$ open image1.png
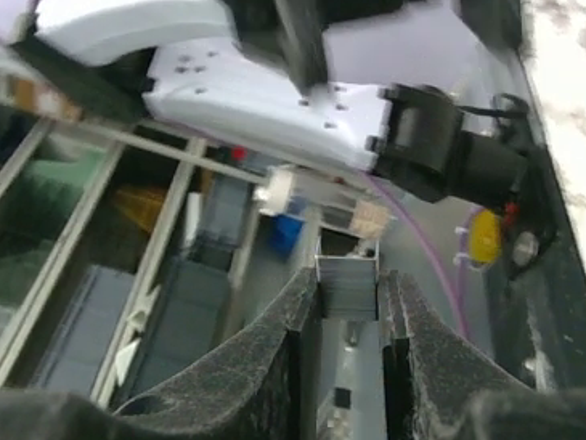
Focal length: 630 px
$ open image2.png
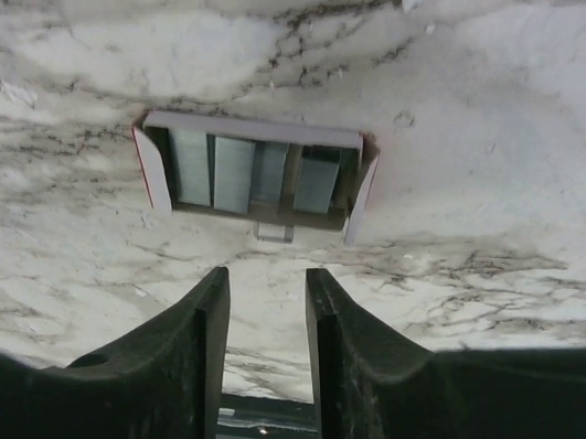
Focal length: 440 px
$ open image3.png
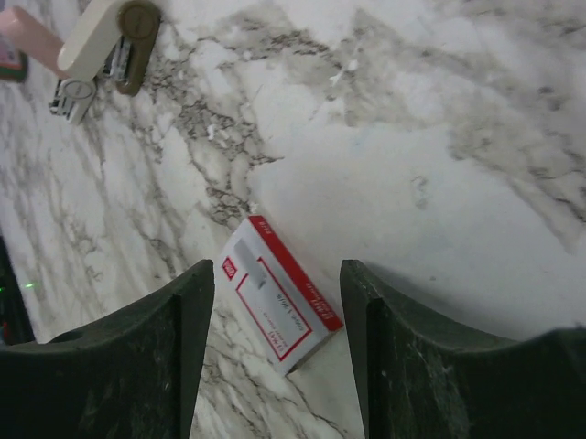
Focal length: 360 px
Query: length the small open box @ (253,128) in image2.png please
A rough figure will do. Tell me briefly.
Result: Looks like 73 mm.
